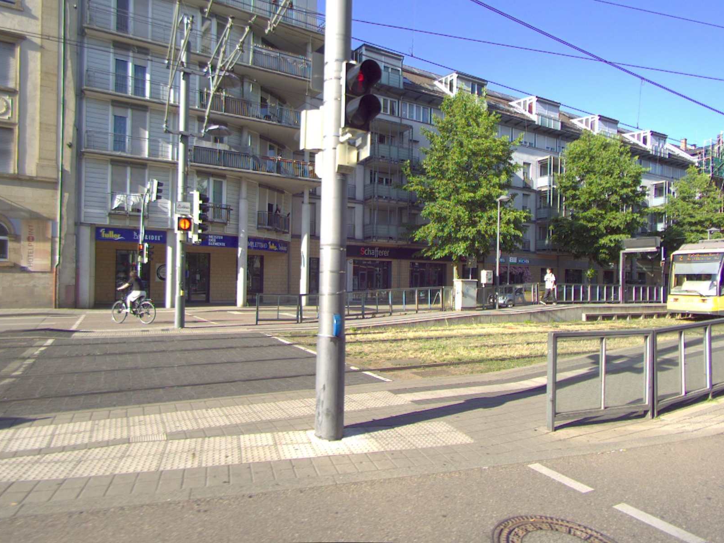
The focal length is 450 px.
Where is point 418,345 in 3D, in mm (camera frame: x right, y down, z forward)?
(1305, 1645, 10393)

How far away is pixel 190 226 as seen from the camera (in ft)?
40.4

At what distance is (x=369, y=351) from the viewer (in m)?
9.18

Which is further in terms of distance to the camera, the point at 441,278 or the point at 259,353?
the point at 441,278

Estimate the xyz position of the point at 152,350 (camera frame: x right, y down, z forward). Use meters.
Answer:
(-4.20, 1.53, 8.78)

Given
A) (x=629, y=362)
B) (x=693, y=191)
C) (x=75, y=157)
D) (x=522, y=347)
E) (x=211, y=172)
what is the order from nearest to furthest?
(x=629, y=362) → (x=522, y=347) → (x=75, y=157) → (x=211, y=172) → (x=693, y=191)

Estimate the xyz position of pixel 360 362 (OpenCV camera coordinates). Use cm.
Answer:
(-3, 155, 789)

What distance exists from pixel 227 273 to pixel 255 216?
14.4ft

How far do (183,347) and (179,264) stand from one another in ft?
78.6

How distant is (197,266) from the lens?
89.2 feet

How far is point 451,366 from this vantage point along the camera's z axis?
8010 millimetres

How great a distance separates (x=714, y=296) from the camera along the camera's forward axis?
18703 millimetres

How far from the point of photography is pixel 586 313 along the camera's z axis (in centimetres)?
1843

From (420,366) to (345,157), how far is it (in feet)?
15.9

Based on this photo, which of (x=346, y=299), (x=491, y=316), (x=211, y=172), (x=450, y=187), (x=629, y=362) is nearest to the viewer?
(x=629, y=362)

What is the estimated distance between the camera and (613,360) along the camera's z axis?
8011 mm

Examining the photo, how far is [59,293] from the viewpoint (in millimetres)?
19813

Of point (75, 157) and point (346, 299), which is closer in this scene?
point (75, 157)

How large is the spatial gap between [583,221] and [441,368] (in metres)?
32.8

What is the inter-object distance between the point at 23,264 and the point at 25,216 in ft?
6.83

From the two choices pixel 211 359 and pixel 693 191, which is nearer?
pixel 211 359

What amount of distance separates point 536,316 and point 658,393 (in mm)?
11299

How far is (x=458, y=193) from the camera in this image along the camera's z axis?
90.0ft
